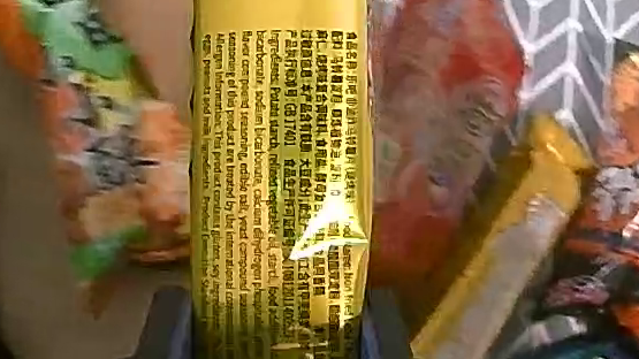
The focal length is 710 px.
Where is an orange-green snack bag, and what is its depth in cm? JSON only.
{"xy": [88, 98], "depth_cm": 25.1}
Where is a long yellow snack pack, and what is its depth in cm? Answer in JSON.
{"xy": [280, 155], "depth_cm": 11.1}
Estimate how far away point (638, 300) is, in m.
0.271
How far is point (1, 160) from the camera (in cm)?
29.0
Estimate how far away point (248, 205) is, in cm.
11.1
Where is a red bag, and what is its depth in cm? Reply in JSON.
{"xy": [444, 98], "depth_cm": 29.5}
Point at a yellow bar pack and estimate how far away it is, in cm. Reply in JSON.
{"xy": [508, 247], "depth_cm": 28.2}
